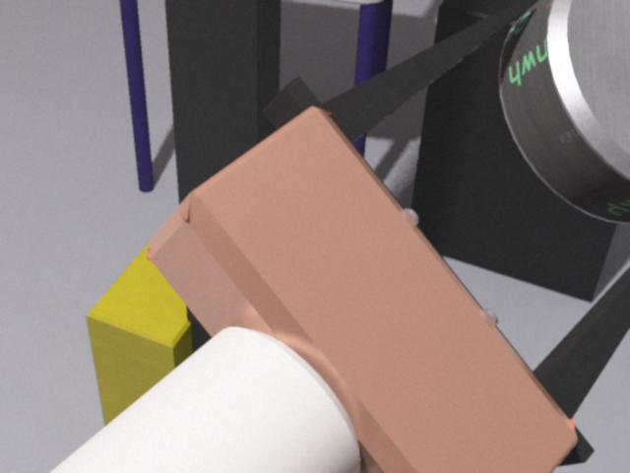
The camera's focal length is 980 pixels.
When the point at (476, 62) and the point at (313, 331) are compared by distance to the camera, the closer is the point at (313, 331).
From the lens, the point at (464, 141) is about 1.5 m away.
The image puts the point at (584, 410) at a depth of 1.5 m.
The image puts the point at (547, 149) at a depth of 0.3 m.
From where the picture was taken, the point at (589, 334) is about 0.3 m away.
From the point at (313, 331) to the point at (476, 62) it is 1.2 m.
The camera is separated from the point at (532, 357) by 1.5 m.
